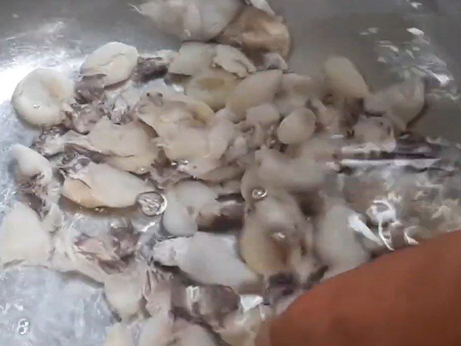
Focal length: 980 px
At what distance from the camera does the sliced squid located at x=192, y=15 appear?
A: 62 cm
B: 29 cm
A
